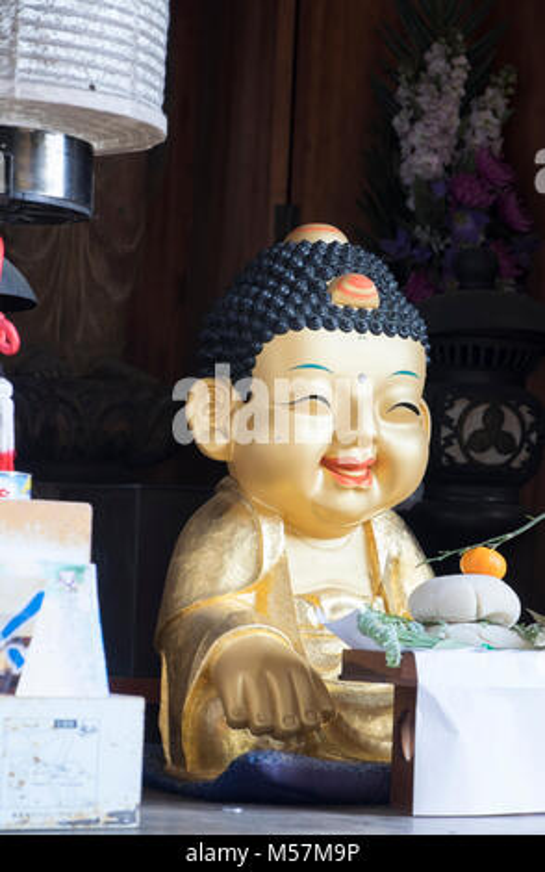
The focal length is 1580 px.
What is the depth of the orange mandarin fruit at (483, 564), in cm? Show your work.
Edges: (459, 559), (507, 566)
Physical size: about 6.6 cm
Apparent size = sqrt((507 - 459)^2 + (566 - 559)^2) = 49 px
Distance from the camera = focal length * physical size / apparent size = 1580 * 6.6 / 49 = 212.8 cm
